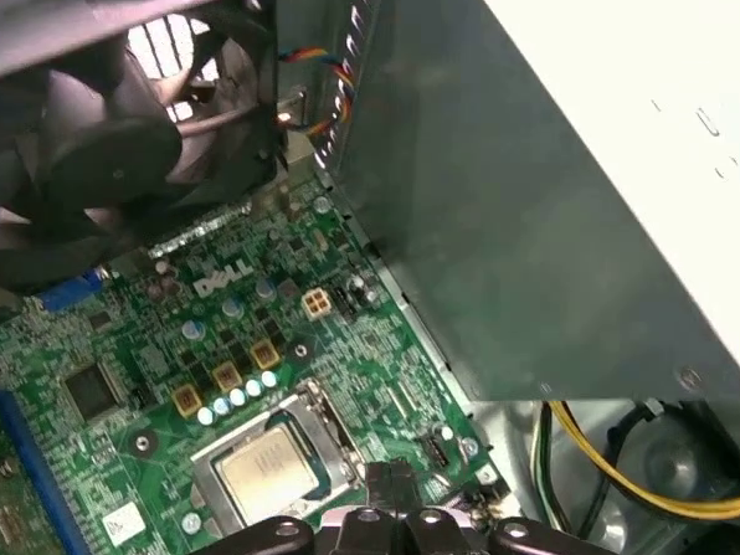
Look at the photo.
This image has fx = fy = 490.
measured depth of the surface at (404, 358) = 22.7cm
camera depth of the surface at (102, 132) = 11.4cm
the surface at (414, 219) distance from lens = 19.2cm
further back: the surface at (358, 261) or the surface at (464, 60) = The surface at (358, 261)
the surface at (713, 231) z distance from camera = 10.1cm
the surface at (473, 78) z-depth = 12.2cm
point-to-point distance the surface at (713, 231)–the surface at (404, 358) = 14.5cm
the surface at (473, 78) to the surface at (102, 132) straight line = 9.0cm
